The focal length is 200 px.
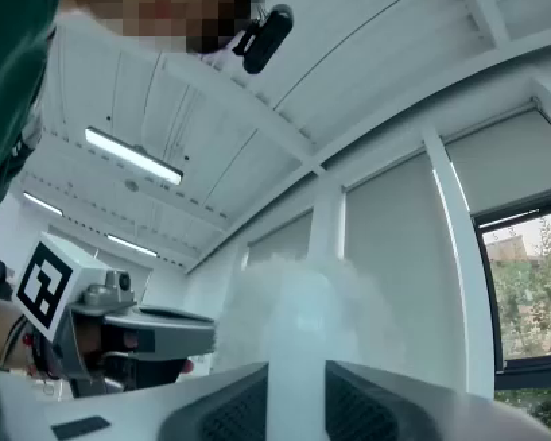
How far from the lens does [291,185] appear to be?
6.832 feet

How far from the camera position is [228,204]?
2.903 meters

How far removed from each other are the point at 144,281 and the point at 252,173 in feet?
17.519

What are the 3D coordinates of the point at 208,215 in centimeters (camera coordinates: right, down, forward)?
(-103.2, -9.6, 311.0)

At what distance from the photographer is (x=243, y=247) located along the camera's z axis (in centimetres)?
305.0

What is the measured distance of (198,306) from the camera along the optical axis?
364.5 cm

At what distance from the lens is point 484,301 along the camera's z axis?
45.0 centimetres

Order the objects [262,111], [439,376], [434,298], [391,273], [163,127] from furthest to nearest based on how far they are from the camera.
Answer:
[163,127] → [262,111] → [391,273] → [434,298] → [439,376]

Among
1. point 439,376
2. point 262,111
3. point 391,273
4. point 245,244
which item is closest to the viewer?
point 439,376

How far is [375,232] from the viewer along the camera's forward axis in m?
1.270

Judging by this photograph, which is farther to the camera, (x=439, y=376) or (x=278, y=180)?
(x=278, y=180)

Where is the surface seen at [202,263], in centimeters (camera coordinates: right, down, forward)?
(-172.1, 97.1, 461.7)

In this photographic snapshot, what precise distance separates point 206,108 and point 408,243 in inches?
75.39

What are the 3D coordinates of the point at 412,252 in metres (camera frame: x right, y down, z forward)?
(0.766, 0.161, 0.971)

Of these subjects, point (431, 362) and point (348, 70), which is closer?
point (431, 362)

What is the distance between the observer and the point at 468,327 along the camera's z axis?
1.522ft

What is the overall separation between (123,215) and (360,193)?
4334mm

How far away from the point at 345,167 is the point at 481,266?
49.19 inches

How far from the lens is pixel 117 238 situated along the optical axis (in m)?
3.980

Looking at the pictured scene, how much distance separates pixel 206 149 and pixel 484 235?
2404 millimetres

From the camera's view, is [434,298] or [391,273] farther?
[391,273]

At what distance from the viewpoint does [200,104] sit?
5.588 ft

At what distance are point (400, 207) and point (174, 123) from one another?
2118 millimetres
